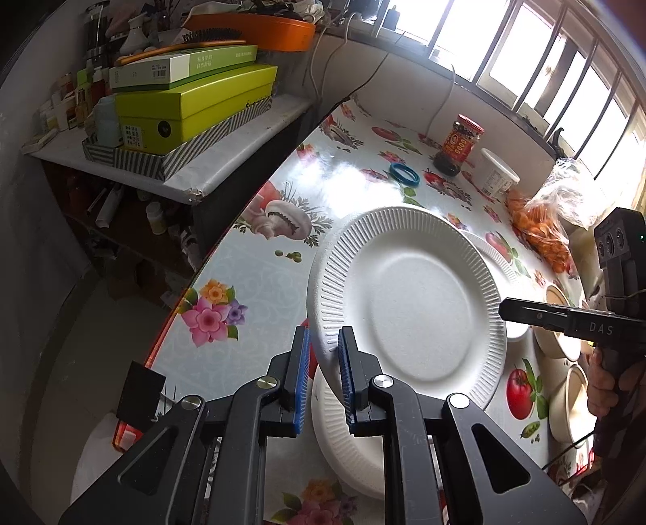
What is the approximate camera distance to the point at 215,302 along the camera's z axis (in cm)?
18.8

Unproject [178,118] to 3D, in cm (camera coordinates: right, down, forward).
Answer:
(-17.2, -18.5, 22.0)

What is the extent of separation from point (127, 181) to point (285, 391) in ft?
1.165

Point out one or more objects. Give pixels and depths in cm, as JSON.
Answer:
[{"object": "white ribbed foam plate", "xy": [408, 299], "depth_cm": 16.5}]

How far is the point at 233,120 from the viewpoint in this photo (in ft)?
1.086

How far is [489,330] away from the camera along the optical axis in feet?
0.544

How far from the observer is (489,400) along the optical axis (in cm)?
12.9

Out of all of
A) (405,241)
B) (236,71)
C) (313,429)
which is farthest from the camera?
(236,71)

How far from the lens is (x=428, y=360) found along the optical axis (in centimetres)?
14.8

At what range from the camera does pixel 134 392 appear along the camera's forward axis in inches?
5.02

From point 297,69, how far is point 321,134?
0.312m

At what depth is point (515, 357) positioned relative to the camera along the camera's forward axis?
0.753ft

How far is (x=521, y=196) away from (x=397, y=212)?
58.1cm

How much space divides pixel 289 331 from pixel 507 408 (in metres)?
0.258

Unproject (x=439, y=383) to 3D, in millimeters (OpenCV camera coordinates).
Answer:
(80, 76, 142)

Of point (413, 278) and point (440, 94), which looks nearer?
point (413, 278)

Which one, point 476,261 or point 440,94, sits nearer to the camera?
point 476,261

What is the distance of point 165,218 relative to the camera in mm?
499
